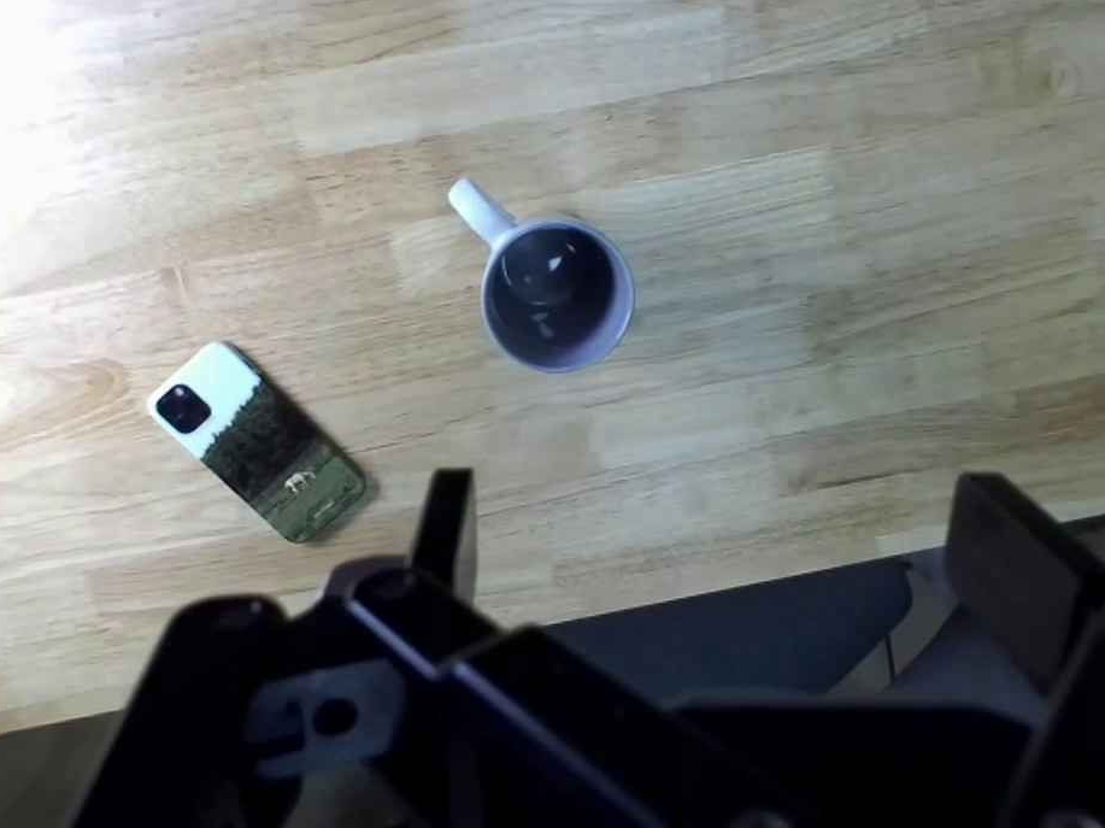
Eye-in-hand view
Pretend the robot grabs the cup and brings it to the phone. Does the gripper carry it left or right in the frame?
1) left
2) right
1
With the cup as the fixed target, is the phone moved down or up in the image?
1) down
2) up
2
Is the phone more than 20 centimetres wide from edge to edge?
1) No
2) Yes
1
